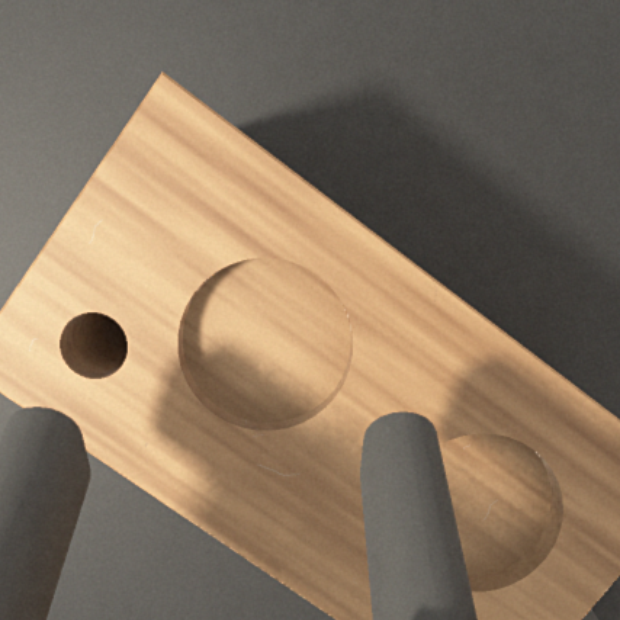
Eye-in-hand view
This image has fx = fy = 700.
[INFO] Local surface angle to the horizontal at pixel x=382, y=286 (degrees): 0
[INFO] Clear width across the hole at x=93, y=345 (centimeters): 1.3
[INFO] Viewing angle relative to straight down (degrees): 6
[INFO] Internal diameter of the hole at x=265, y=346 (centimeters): 3.3
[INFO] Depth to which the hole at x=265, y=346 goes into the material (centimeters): 0.6
